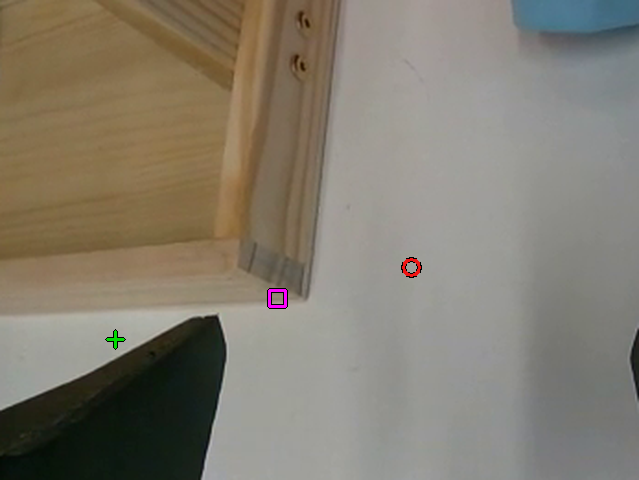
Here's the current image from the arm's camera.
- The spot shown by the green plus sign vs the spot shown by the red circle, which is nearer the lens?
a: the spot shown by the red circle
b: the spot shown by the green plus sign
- a: the spot shown by the red circle
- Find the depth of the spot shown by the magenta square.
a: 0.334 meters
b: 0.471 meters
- a: 0.334 meters
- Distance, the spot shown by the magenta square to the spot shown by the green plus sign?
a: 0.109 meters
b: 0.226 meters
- a: 0.109 meters
